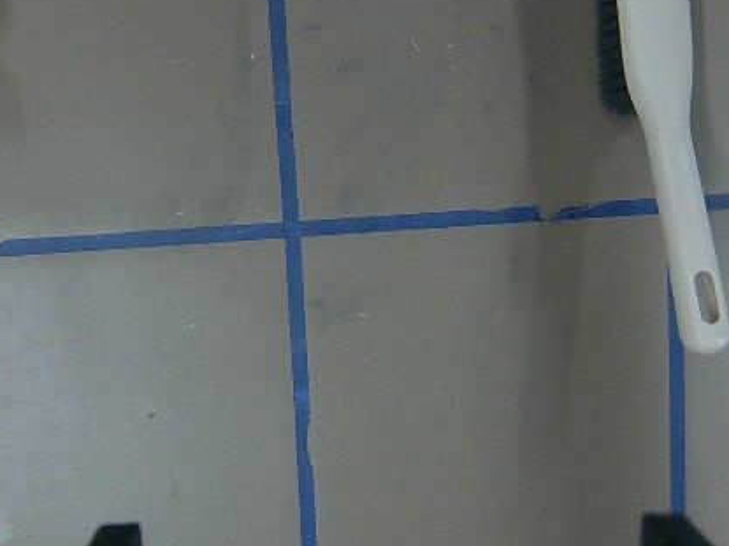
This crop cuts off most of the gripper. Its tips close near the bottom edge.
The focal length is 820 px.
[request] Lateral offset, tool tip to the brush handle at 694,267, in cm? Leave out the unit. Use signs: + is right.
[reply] 17.8
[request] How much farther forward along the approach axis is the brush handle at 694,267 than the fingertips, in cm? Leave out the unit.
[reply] 26.9
